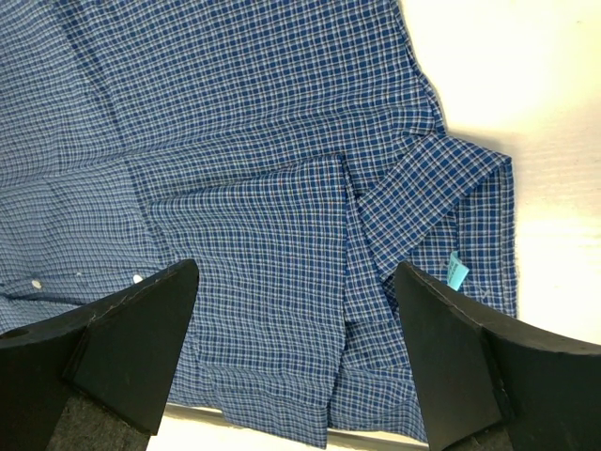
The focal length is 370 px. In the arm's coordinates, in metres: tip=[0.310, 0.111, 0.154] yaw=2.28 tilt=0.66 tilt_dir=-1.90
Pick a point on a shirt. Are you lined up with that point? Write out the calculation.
Shirt: at (264, 141)
Where the gripper would land, going straight down: (368, 197)
Error right in the picture ≈ -0.081 m
Error up in the picture ≈ 0.036 m
Picture right, in the arm's axes = (cos(yaw), sin(yaw)) = (cos(2.28), sin(2.28)) = (-0.651, 0.759)
Picture up, in the arm's axes = (-sin(yaw), cos(yaw)) = (-0.759, -0.651)
Move = error right × picture right + error up × picture up = -0.081 × (-0.651, 0.759) + 0.036 × (-0.759, -0.651) = (0.025, -0.085) m
New position = tip + move = (0.310, 0.111) + (0.025, -0.085) = (0.335, 0.026) m
Length of the move = √(0.025² + (-0.085)²) = 0.089 m
Lined up (within 0.02 m)? 0.089 ≥ 0.02, so no
